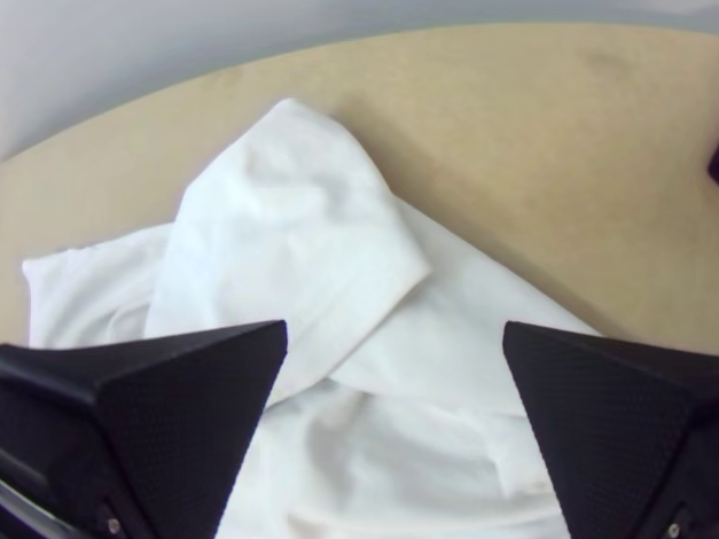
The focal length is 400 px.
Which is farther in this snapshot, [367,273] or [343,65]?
[343,65]

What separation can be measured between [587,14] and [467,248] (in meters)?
0.27

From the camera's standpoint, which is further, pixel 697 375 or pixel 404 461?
pixel 404 461

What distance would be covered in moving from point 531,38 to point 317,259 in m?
0.21

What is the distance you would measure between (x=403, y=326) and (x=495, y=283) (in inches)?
2.09

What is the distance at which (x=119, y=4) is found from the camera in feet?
0.82

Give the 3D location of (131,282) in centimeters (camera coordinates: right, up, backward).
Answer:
(-18.0, -1.4, -27.3)

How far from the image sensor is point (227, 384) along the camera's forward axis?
82 mm

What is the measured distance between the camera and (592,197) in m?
0.19

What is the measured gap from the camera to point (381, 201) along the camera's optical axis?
0.20 m

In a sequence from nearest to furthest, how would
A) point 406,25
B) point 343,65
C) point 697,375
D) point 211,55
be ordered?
point 697,375
point 343,65
point 406,25
point 211,55

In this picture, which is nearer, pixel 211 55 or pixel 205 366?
pixel 205 366

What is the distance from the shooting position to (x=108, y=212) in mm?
309

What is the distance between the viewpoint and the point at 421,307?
20.0cm

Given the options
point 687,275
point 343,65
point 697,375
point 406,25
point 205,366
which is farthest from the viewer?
point 406,25

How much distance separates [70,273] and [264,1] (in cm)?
31.0

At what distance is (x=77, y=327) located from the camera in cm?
29.3

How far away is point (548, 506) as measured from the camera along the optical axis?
0.530ft

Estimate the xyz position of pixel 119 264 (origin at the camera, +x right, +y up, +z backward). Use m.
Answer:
(-0.198, -0.001, -0.282)

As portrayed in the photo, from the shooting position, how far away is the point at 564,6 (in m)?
0.25

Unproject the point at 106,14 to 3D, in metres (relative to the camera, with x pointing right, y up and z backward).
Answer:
(-0.252, 0.231, -0.258)

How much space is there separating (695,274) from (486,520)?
0.589 ft

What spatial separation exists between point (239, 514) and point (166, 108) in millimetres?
337
